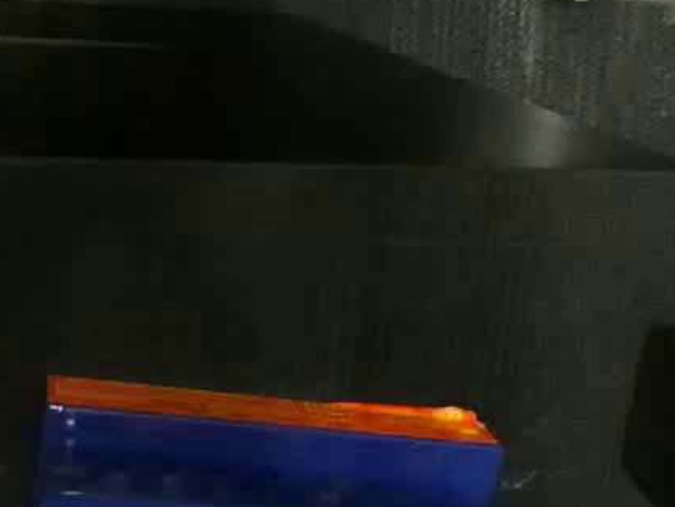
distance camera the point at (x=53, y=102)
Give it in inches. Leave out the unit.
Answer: 23.8
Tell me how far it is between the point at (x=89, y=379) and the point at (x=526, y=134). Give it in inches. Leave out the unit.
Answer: 9.6
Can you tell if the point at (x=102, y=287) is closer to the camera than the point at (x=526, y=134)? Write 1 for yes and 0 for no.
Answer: 1
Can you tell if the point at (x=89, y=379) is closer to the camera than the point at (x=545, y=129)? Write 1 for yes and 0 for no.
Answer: 1
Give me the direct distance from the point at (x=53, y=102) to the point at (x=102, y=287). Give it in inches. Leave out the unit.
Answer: 6.8
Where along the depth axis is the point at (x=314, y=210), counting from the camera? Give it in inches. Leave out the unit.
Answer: 19.0
